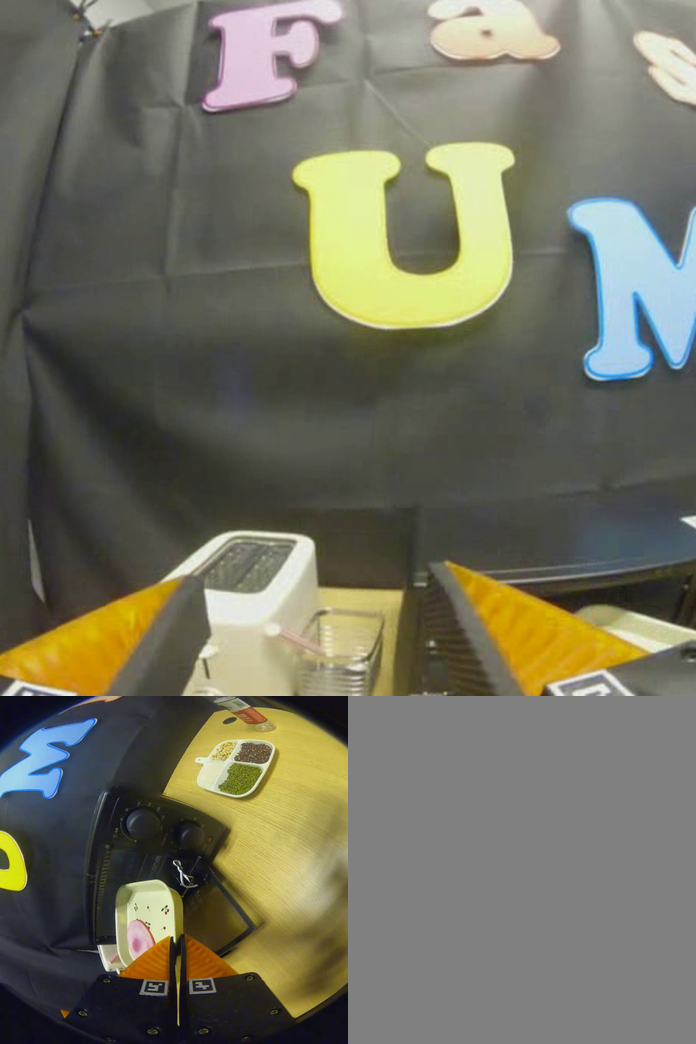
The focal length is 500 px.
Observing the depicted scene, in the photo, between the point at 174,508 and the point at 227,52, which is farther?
the point at 227,52

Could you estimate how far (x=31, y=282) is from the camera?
76.2cm

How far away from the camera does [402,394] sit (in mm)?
689

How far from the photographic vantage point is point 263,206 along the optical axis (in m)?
0.77

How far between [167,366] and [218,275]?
7.16 inches

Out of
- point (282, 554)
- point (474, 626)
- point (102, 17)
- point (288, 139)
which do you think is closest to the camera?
point (474, 626)

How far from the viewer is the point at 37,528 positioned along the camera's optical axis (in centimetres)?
71.3

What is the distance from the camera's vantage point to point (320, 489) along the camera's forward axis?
697mm

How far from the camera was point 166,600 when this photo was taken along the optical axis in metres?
0.12

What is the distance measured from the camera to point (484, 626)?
0.10m

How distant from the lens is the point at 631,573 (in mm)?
324

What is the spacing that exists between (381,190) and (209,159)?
13.00 inches

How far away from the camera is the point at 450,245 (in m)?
0.72

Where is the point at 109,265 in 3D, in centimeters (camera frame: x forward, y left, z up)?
(76.0, 40.7, 16.5)

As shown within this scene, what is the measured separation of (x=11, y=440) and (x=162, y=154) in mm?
656

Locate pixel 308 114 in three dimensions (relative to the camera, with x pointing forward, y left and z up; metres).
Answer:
(0.804, 0.063, 0.489)

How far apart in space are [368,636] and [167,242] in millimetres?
734

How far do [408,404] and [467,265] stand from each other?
24.5 cm

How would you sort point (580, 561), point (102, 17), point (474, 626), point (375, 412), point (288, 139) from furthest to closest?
point (102, 17), point (288, 139), point (375, 412), point (580, 561), point (474, 626)

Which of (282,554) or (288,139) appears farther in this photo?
(288,139)

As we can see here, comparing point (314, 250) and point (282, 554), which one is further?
point (314, 250)

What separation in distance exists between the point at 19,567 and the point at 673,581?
89.2 cm

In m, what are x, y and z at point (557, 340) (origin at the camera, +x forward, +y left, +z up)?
(0.669, -0.307, 0.014)
